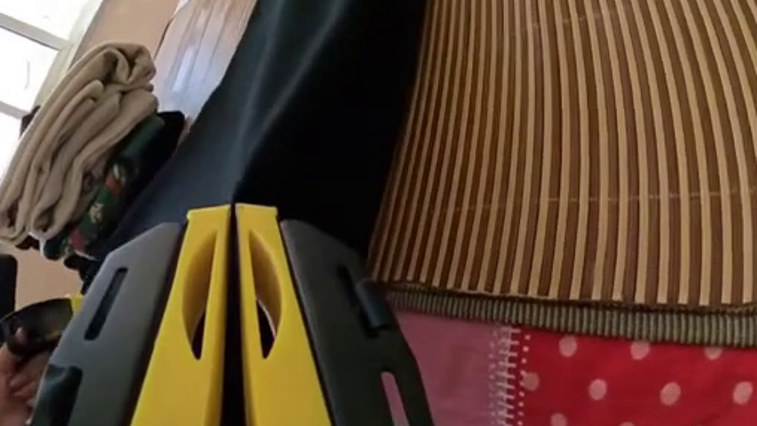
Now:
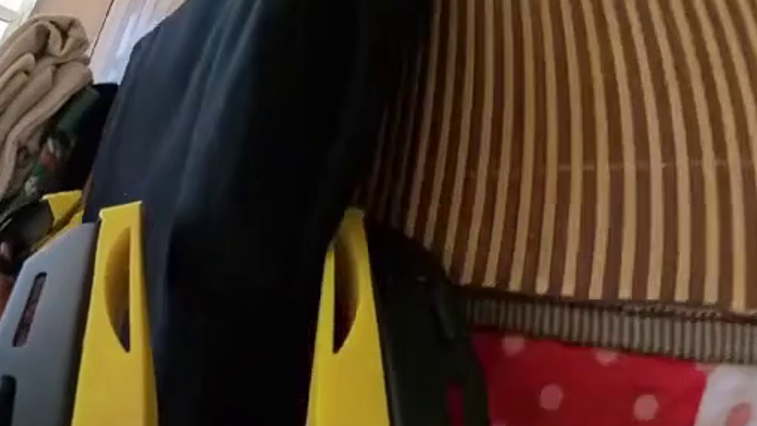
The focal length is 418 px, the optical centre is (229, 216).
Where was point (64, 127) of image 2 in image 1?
[130, 154]
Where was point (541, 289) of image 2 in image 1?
[667, 304]
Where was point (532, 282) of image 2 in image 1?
[659, 298]
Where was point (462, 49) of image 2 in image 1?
[580, 92]
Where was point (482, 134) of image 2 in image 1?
[606, 170]
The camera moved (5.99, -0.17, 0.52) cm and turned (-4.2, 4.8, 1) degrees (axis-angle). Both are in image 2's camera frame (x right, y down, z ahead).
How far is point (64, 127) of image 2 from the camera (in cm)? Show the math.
Same point in image 1: (130, 154)
Lens distortion: too large to triangulate
Depth ≈ 79.4 cm
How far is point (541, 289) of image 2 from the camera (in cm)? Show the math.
Same point in image 1: (667, 304)
Lens distortion: too large to triangulate
Depth ≈ 12.5 cm
